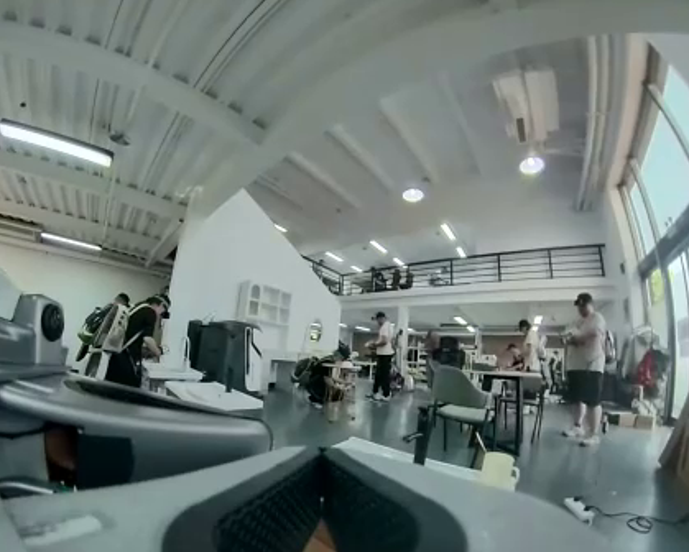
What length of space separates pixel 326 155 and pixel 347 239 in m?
3.08

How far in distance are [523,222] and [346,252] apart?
17.871ft

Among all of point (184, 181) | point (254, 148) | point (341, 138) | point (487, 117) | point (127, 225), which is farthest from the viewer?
point (341, 138)

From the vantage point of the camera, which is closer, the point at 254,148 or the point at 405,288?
the point at 254,148

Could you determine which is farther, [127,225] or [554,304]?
[554,304]

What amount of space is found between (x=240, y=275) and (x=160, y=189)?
6.076ft

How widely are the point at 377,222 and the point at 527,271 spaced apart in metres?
4.53

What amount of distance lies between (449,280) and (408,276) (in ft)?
3.78

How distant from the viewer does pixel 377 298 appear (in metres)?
7.03

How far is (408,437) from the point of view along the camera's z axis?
2.067 ft

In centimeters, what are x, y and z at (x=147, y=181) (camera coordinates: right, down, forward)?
(-233.5, -125.5, 247.0)

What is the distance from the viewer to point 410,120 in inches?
203.28

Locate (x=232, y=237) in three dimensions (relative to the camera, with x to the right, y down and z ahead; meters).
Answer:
(-1.872, -0.701, 3.986)

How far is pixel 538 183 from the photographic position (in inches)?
216.83

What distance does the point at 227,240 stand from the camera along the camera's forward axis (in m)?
3.89

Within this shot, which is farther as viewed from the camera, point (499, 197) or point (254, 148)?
point (499, 197)

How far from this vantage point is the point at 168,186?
2.62m

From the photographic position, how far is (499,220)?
613.1 centimetres

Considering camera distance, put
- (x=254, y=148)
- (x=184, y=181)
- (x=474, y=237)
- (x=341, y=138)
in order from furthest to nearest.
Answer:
(x=474, y=237)
(x=341, y=138)
(x=184, y=181)
(x=254, y=148)

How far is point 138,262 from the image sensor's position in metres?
4.29

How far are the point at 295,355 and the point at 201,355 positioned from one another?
2155 mm

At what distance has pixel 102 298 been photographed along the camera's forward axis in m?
3.58

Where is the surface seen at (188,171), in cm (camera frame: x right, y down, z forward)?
(-168.7, -122.4, 241.8)
